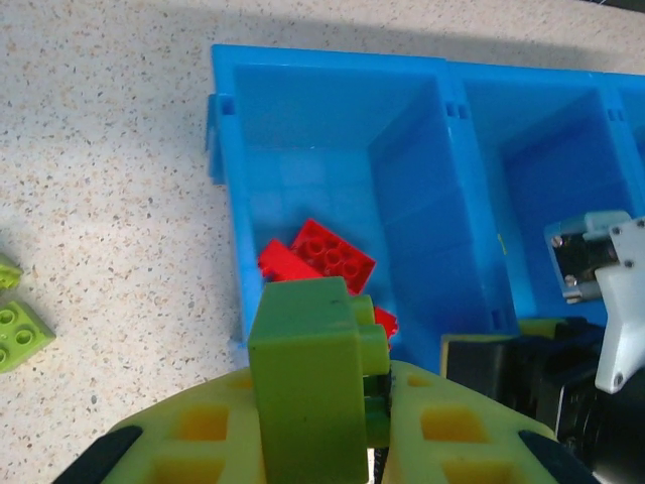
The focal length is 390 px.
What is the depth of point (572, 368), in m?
0.17
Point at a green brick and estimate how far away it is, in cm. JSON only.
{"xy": [25, 335], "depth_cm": 23.6}
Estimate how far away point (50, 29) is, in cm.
29.5
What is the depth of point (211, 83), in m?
0.33
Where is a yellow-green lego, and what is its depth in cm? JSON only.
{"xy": [10, 271], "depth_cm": 24.5}
